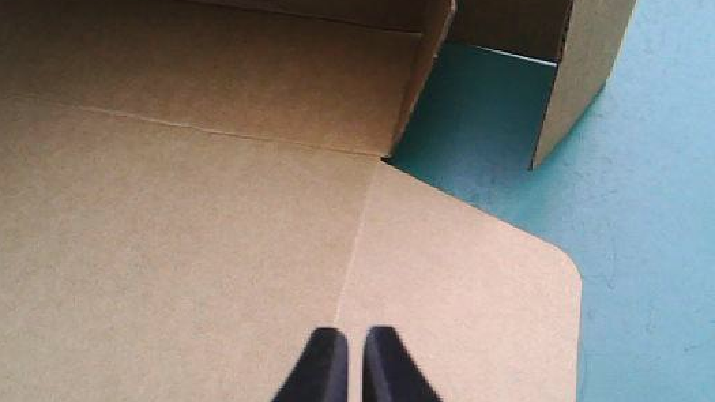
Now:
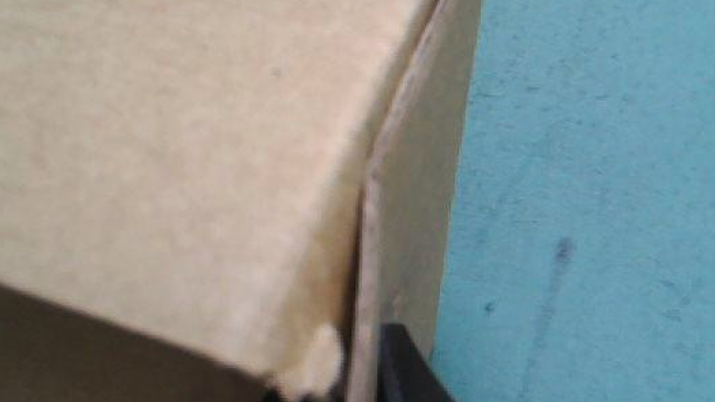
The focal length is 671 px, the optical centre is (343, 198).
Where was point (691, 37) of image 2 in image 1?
out of view
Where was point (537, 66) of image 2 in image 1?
out of view
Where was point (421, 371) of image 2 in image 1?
on the gripper
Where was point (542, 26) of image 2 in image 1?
out of view
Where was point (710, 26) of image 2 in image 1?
out of view
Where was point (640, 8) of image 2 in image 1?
out of view
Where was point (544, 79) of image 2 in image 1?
out of view
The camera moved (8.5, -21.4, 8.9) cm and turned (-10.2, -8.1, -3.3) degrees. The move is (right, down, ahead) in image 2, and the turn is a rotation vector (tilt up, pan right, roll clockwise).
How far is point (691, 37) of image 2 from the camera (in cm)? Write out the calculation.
Match in image 1: out of view, so can't triangulate
Depth ≈ 30.1 cm
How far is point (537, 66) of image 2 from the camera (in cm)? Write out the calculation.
Match in image 1: out of view, so can't triangulate
Depth ≈ 30.4 cm
